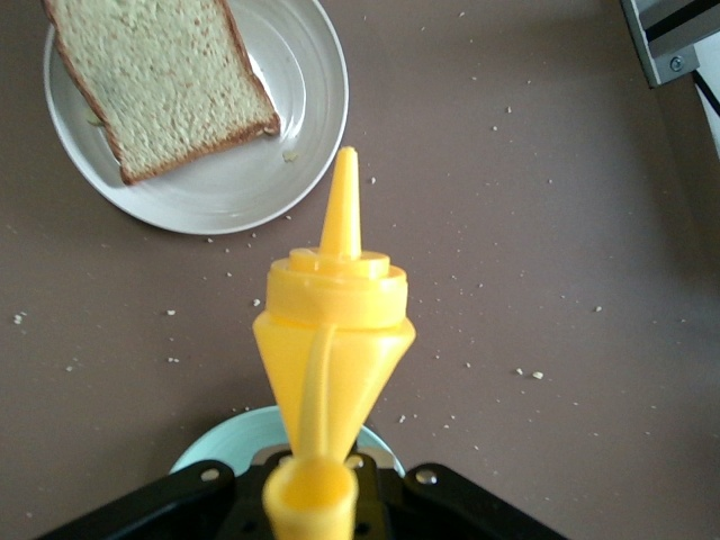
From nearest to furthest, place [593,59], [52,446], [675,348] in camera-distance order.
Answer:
1. [52,446]
2. [593,59]
3. [675,348]

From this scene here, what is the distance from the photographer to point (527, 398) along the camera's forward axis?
374 millimetres

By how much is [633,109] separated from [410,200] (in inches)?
8.20

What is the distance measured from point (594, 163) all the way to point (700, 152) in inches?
3.95

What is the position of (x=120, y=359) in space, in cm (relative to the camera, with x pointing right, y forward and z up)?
(-18.3, 32.7, -6.6)

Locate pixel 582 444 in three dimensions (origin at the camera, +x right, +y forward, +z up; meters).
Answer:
(0.196, 0.386, -0.154)

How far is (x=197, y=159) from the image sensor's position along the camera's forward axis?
316 millimetres

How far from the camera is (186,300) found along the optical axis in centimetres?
33.0

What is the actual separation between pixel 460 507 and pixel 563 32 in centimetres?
38.0

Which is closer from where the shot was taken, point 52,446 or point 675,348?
point 52,446

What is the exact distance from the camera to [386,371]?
0.114m

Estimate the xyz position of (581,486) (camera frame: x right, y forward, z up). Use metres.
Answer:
(0.197, 0.389, -0.194)

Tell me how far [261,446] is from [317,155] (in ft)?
0.746

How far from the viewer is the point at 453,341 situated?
36.1cm

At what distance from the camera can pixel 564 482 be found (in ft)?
1.268

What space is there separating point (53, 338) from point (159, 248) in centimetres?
10.2

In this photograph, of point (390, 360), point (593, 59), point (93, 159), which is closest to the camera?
point (390, 360)

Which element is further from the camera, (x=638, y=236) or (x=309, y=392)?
(x=638, y=236)

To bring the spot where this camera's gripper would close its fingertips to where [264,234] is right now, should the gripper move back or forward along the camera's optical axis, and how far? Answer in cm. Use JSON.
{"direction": "forward", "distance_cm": 16.9}

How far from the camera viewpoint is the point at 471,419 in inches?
14.54

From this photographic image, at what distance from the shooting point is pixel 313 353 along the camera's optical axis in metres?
0.107

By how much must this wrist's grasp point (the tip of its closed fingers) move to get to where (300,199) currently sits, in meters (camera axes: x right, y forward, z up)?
(-0.033, 0.144, 0.111)

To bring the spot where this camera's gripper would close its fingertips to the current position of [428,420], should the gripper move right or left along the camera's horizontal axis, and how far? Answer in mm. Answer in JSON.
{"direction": "right", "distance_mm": 65}

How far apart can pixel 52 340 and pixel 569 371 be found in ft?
1.366

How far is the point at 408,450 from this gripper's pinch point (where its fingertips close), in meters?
0.226

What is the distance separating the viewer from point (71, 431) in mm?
328

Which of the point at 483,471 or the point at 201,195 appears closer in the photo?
the point at 201,195
